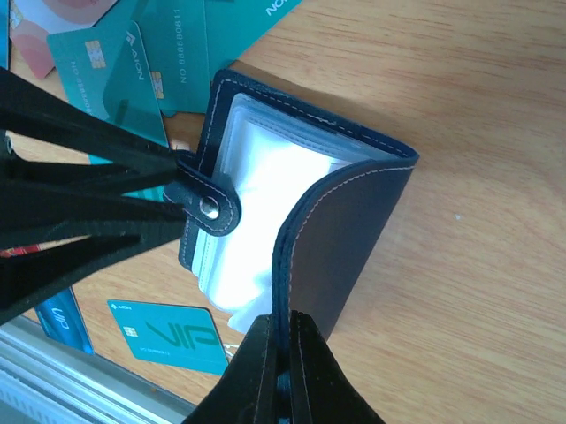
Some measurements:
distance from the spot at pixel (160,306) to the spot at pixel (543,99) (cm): 20.9
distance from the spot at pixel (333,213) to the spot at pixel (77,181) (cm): 10.0
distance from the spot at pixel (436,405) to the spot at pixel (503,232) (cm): 9.8
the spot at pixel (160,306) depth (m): 0.213
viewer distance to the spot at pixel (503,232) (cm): 12.1
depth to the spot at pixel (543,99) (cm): 10.1
